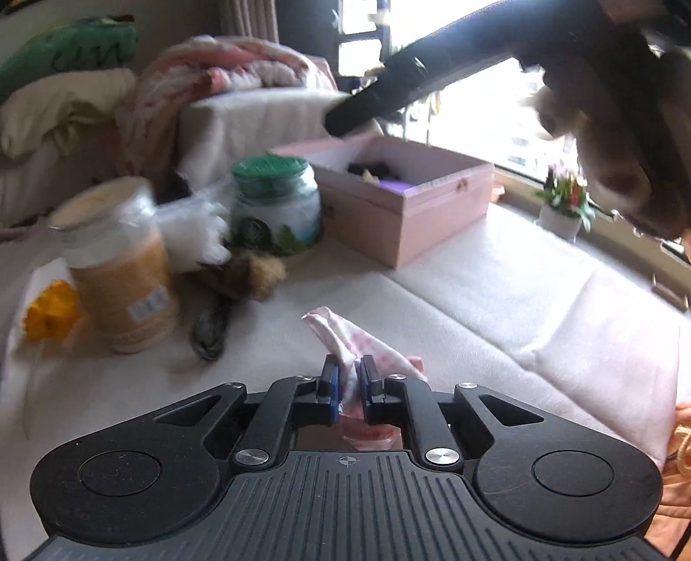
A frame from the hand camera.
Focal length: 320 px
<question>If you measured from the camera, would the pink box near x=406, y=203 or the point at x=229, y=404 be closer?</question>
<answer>the point at x=229, y=404</answer>
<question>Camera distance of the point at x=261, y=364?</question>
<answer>approximately 7.4 in</answer>
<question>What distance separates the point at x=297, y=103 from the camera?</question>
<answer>approximately 15.4 in</answer>
